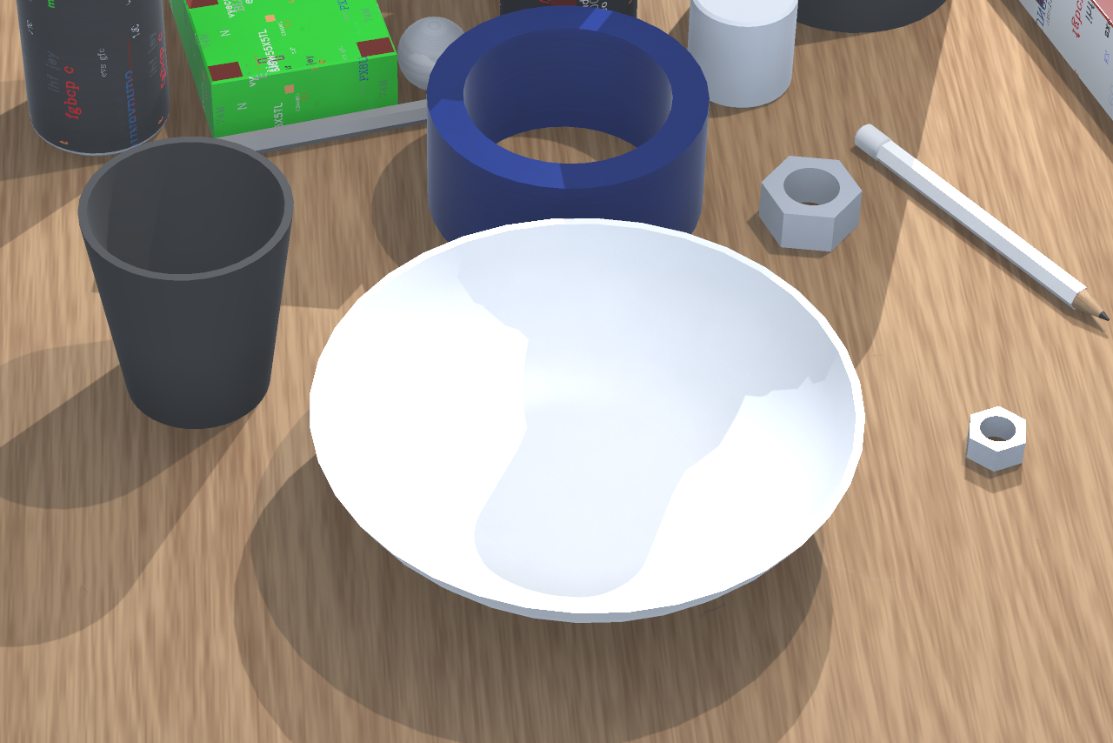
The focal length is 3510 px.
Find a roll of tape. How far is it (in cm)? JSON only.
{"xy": [565, 89], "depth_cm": 132.1}
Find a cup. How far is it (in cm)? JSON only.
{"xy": [190, 226], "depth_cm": 122.1}
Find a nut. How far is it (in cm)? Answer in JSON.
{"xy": [809, 188], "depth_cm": 130.1}
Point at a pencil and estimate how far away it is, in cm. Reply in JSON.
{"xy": [977, 221], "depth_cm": 128.8}
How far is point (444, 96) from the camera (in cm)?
127.1
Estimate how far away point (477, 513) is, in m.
1.19
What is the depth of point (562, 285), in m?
1.23
